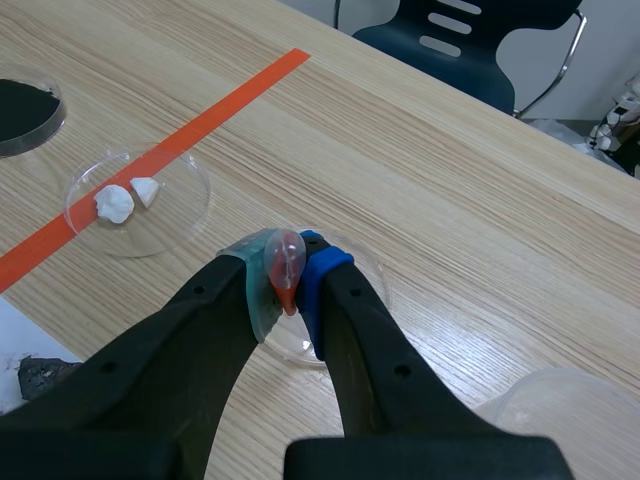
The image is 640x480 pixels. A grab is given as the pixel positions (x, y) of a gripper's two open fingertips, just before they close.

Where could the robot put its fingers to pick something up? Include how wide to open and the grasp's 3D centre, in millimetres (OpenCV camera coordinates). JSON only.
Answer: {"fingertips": [[102, 180], [131, 242]], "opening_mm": 56, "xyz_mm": [-137, -18, 255]}

